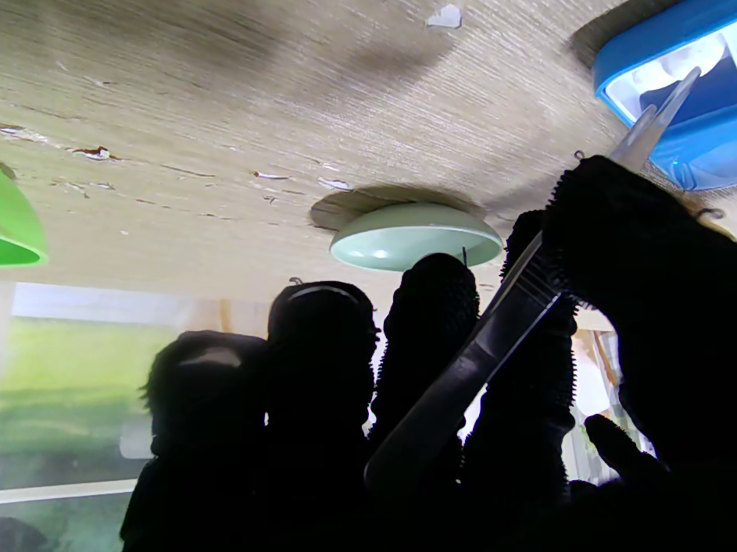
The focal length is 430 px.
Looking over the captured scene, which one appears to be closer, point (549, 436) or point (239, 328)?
point (549, 436)

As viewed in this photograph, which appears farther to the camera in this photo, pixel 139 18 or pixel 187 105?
pixel 187 105

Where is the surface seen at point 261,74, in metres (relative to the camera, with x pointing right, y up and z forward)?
(-0.032, 0.061, 0.132)

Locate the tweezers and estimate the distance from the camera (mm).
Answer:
(481,349), 89 mm

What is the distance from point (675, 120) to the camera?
0.122 meters

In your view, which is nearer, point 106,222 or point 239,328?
point 106,222

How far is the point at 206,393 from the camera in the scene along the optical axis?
84 mm

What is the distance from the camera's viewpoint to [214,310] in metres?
0.575

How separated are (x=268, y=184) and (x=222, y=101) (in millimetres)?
65

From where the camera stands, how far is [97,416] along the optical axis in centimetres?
48.8

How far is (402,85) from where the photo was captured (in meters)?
0.135

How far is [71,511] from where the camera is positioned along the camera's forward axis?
1.506 ft

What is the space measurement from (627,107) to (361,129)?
88 mm

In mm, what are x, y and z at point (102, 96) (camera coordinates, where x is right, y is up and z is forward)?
(-87, 59, 147)

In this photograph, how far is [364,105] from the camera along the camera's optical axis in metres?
0.146

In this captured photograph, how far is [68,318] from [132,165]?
395 millimetres

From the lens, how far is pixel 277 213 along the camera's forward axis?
0.811ft

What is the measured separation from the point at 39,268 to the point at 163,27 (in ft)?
1.186
